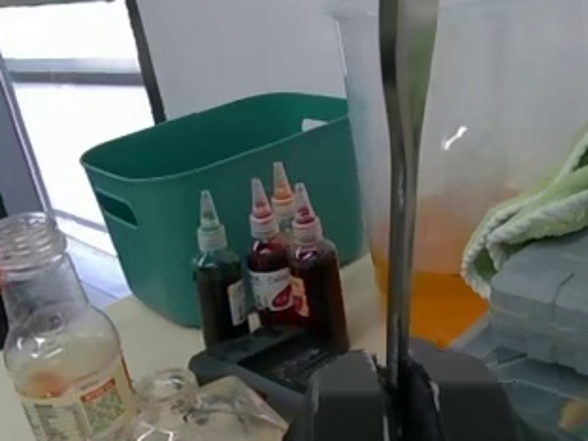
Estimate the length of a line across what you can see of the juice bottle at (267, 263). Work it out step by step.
Physical size ≈ 11.4 cm
Edge pixels: (257, 179), (276, 325)
Apparent size = √((276 - 257)² + (325 - 179)²) = 147 px
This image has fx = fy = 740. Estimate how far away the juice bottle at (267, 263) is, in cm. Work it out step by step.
Depth = focal length × physical size / apparent size = 740 × 11.4 / 147 = 57.4 cm
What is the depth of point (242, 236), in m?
0.62
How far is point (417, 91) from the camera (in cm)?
8.2
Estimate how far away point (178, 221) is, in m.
0.60
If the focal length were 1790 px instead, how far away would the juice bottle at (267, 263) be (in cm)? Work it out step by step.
Depth = focal length × physical size / apparent size = 1790 × 11.4 / 147 = 138.8 cm
